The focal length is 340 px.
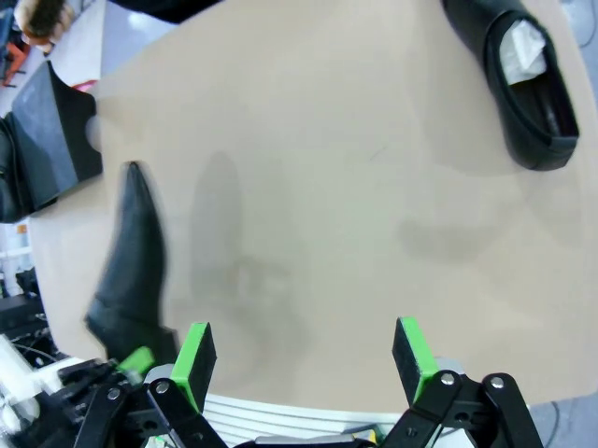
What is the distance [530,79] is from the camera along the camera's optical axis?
0.788 feet

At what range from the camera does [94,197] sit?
1.867 ft

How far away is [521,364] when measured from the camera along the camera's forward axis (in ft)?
1.009

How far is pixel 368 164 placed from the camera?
14.10 inches

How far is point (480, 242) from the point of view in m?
0.319

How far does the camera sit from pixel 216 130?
0.434 m

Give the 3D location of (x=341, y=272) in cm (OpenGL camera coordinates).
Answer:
(4.9, -4.9, -38.6)

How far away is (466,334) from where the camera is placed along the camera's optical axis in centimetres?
33.3

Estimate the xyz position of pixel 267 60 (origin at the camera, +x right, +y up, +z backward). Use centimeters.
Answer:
(-3.9, 21.4, -39.0)

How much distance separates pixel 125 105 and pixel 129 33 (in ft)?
5.660

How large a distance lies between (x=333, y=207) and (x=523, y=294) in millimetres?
236

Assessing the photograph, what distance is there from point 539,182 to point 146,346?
0.451 meters

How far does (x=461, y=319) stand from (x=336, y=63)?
12.66 inches

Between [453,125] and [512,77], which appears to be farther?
[453,125]

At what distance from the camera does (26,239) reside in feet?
7.559

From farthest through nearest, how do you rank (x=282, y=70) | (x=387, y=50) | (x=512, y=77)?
(x=282, y=70) → (x=387, y=50) → (x=512, y=77)

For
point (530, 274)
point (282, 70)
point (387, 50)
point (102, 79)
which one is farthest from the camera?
point (102, 79)

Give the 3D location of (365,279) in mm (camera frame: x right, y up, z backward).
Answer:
(76, -56, -375)

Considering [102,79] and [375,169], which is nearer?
[375,169]

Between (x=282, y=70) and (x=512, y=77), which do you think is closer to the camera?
(x=512, y=77)

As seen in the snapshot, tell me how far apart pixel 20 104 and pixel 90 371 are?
60.0 centimetres

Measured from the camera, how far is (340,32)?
34.9 cm

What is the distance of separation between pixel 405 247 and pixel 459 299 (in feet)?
0.271
